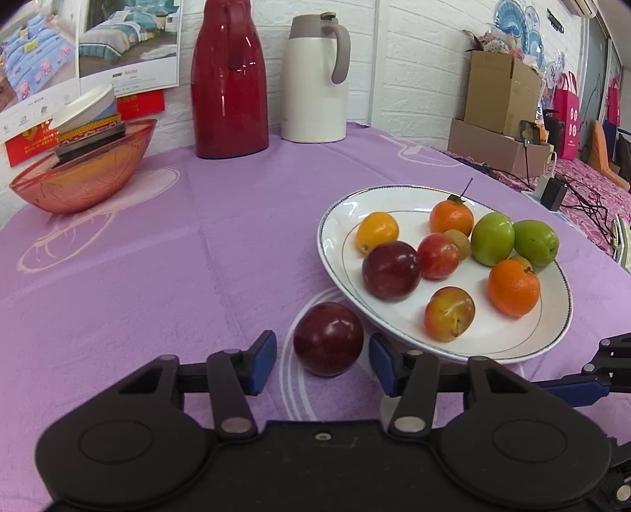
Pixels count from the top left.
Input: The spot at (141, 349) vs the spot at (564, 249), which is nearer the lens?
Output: spot at (141, 349)
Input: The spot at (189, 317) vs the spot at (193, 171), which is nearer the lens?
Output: spot at (189, 317)
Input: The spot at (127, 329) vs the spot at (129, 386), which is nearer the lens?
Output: spot at (129, 386)
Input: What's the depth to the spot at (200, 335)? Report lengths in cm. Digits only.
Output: 16.7
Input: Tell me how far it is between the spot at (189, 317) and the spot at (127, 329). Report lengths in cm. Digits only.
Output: 4.7
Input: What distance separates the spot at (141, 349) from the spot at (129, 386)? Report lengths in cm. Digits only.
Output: 10.3
